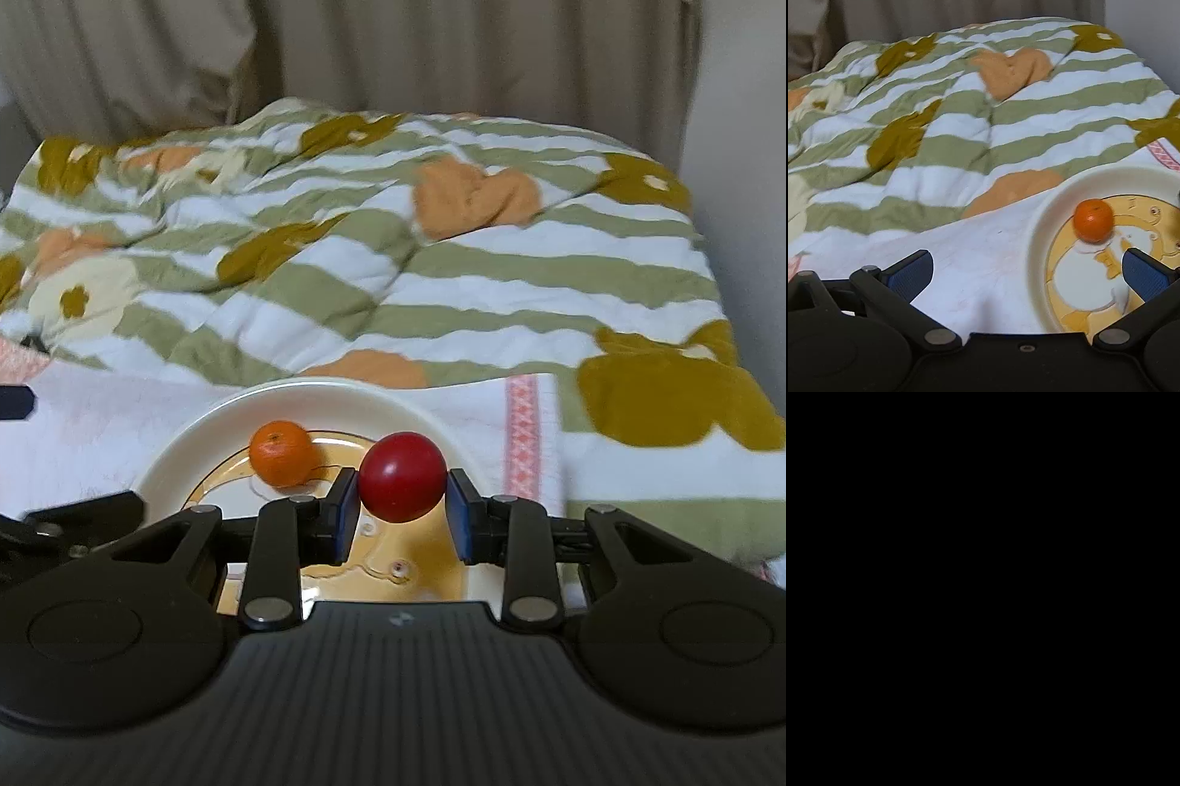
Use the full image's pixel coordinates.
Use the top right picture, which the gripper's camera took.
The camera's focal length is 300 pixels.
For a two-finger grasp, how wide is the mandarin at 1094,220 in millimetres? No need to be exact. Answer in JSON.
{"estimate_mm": 35}

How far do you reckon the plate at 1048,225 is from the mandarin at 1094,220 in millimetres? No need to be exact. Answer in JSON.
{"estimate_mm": 38}

